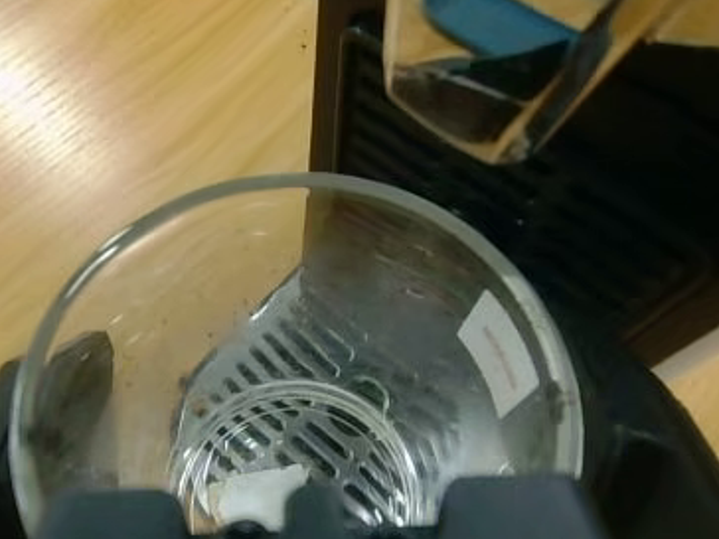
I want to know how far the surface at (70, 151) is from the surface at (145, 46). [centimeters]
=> 6.2 cm
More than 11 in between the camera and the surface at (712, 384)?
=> No
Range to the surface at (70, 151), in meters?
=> 0.225 m
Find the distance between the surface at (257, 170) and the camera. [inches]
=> 9.1 in
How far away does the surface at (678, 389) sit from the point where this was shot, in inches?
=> 8.1 in
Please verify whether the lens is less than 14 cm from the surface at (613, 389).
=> Yes
